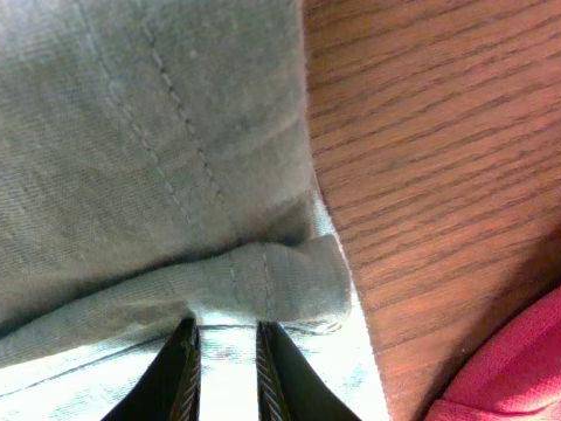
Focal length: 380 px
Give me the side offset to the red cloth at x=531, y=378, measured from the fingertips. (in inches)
To line the gripper up with the red cloth at x=531, y=378, it needs to move 3.6 in to the right.

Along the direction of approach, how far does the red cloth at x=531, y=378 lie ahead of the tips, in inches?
The along-axis distance from the fingertips to the red cloth at x=531, y=378 works out to 0.4 in.

